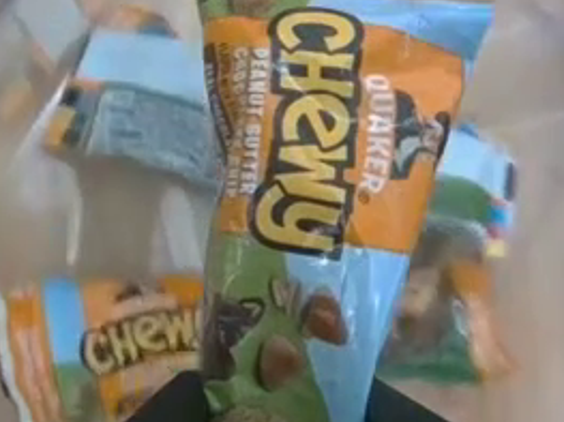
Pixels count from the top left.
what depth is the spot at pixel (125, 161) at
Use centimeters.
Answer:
18.9 cm
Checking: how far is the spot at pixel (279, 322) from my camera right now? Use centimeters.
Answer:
8.6 cm
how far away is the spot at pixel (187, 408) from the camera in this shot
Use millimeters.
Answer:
87 mm
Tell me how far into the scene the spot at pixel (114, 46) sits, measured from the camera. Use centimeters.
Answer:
17.0 cm
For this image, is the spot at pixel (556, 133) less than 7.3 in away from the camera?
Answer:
no
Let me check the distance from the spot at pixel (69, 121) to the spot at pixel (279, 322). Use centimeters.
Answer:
11.8 cm
